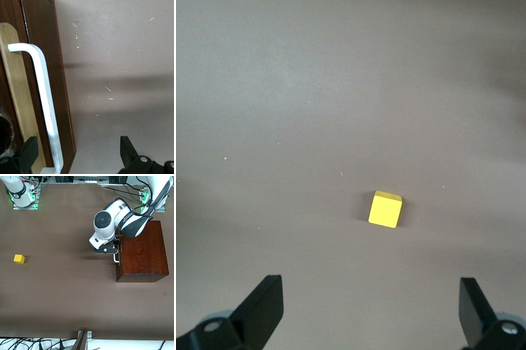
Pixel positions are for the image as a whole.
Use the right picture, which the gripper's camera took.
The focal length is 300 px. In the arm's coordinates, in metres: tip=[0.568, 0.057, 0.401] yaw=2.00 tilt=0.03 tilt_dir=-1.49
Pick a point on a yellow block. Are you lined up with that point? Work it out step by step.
Yellow block: pixel (384, 210)
Going straight down, the gripper lands at: (391, 183)
Error right in the picture: about -0.011 m
Error up in the picture: about -0.041 m
Picture right, in the arm's axes = (cos(yaw), sin(yaw)) = (cos(2.00), sin(2.00)) = (-0.416, 0.909)
Picture up, in the arm's axes = (-sin(yaw), cos(yaw)) = (-0.909, -0.416)
Move = error right * picture right + error up * picture up = -0.011 * (-0.416, 0.909) + (-0.041) * (-0.909, -0.416) = (0.042, 0.007) m
New position = tip + move = (0.568, 0.057) + (0.042, 0.007) = (0.610, 0.064) m
Distance to move = sqrt(0.042^2 + 0.007^2) = 0.043 m
Lined up (within 0.02 m)? 0.043 >= 0.02, so no
